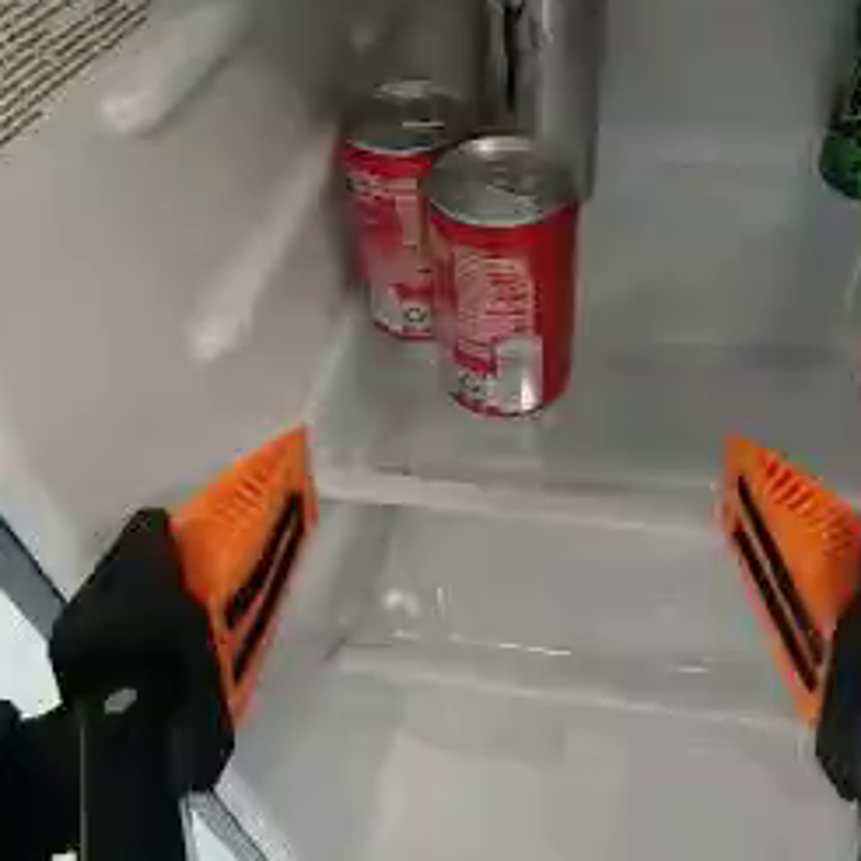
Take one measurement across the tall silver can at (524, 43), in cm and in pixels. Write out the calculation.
True size ~ 5.5 cm
Opposite edges: (481, 43), (600, 43)
Apparent size = 600 - 481 = 119 px
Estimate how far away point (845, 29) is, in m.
0.448
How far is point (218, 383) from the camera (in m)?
0.284
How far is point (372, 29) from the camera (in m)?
0.399
